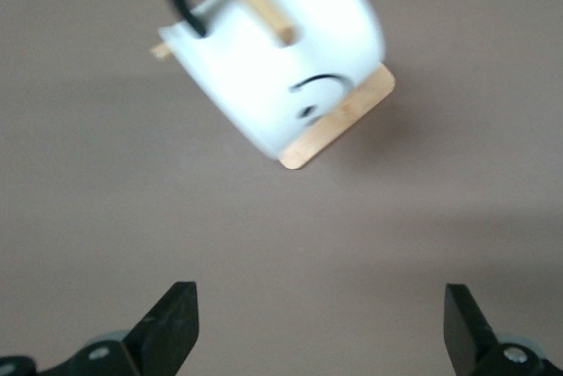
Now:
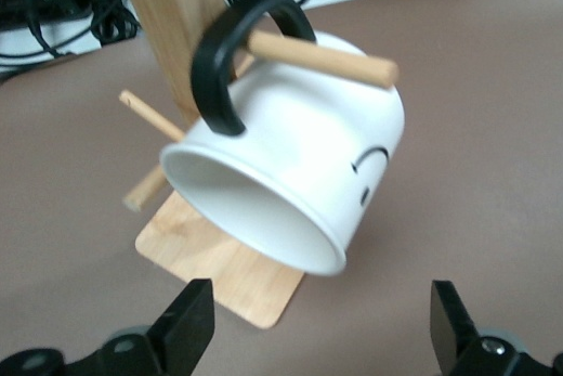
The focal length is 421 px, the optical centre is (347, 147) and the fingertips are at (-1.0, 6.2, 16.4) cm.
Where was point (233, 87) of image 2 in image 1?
out of view
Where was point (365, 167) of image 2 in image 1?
[304, 89]
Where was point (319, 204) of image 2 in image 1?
[256, 117]
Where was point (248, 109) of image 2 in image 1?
[216, 16]
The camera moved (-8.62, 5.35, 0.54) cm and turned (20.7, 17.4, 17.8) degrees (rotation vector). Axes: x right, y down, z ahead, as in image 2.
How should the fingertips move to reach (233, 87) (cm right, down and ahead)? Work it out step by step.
Match in image 1: out of view, so can't triangulate
Depth ≈ 18.1 cm
Right of the camera = (x - centre x) × depth / focal length = (233 - 347) × 18.1 / 421 = -4.9 cm
Down from the camera = (y - centre y) × depth / focal length = (87 - 147) × 18.1 / 421 = -2.6 cm
From the fingertips = (right, down, depth) - fingertips = (-4.9, -2.6, 18.1) - (-1.0, 6.2, 16.4) = (-3.9, -8.8, 1.7) cm
Would closing now pinch that exact spot? no
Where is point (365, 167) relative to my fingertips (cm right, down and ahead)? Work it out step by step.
Match in image 1: (304, 89)
Lens distortion: small
Corrected for the turn = (304, 89) rotated by (-20.7, -17.4, -17.8) degrees = (172, 283)
Parallax in x = 172 - 365 = -193 px
Pixels from centre = 172 - 347 = -175 px
Depth = (focal length × move right - pixels from centre × move ahead) / parallax = (421 × (-8.62) - (-175) × 0.54) / (-193) = (-3629.02 - (-94.5)) / (-193) = -3534.52 / (-193) = 18.3 cm
Right of the camera = (x - centre x) × depth / focal length = (365 - 347) × 18.3 / 421 = 0.8 cm
Down from the camera = (y - centre y) × depth / focal length = (167 - 147) × 18.3 / 421 = 0.9 cm
From the fingertips = (right, down, depth) - fingertips = (0.8, 0.9, 18.3) - (-1.0, 6.2, 16.4) = (1.8, -5.3, 1.9) cm
Would closing now pinch that exact spot? no
